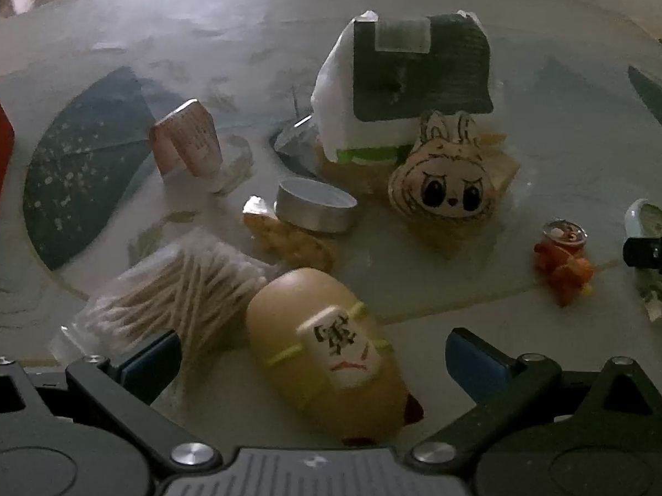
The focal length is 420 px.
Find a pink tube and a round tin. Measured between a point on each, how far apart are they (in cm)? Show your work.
Pink tube: at (189, 140), depth ≈ 20.1 cm
Round tin: at (316, 204), depth ≈ 18.8 cm
Difference in the image plane ≈ 7.3 cm
Depth difference = 20.1 - 18.8 = 1.3 cm
Total distance = √(difference in the image plane² + depth difference²) = √(7.3² + 1.3²) = 7.4 cm
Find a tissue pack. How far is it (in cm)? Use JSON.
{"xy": [407, 82], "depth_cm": 18.3}
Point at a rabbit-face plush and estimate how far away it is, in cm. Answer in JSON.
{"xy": [448, 181], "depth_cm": 17.3}
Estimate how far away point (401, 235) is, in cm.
21.8
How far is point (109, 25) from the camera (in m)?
0.346
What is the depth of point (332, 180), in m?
0.233
